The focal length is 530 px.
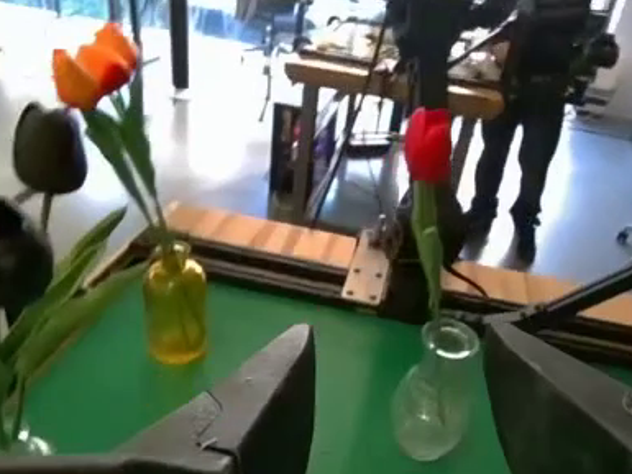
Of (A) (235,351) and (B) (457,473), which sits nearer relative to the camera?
(B) (457,473)

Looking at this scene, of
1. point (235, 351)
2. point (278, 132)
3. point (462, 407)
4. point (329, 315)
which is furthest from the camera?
point (278, 132)

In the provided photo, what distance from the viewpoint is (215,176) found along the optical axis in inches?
114.06

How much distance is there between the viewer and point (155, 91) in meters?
3.937

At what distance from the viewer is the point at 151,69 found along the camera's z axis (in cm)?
429.5

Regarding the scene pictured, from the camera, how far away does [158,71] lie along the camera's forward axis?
14.062ft

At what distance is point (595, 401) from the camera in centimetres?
6.8

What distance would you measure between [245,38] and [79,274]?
13.691 ft

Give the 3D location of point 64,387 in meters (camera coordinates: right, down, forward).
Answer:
(-0.247, 0.150, 0.535)

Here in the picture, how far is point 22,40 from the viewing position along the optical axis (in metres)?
4.529

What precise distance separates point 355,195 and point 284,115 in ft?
1.716

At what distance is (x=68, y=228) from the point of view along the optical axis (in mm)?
2320

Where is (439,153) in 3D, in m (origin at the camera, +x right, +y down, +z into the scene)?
(0.077, -0.052, 0.328)

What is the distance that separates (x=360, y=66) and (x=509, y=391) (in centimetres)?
189.3

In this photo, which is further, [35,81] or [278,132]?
[35,81]

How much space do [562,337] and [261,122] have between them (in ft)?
10.530

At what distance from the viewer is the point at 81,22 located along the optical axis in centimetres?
465.3

